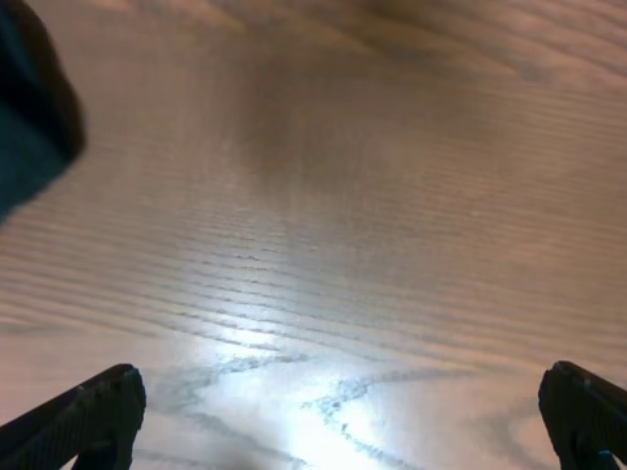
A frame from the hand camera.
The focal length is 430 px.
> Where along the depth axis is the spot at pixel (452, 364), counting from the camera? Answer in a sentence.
In camera coordinates, the spot at pixel (452, 364) has a depth of 261 mm.
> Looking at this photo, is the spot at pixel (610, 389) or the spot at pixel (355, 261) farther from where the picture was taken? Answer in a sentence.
Measured from the camera, the farther of the spot at pixel (610, 389) and the spot at pixel (355, 261) is the spot at pixel (355, 261).
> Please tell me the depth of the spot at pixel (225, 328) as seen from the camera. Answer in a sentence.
The camera sees the spot at pixel (225, 328) at a depth of 255 mm.
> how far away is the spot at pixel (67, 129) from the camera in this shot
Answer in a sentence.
The distance between the camera and the spot at pixel (67, 129) comes out to 240 mm.
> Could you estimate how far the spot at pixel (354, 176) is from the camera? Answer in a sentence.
As far as I can tell, the spot at pixel (354, 176) is 247 mm from the camera.
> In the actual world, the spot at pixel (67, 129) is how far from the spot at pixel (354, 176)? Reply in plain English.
Straight-line distance, the spot at pixel (67, 129) to the spot at pixel (354, 176): 160 mm.
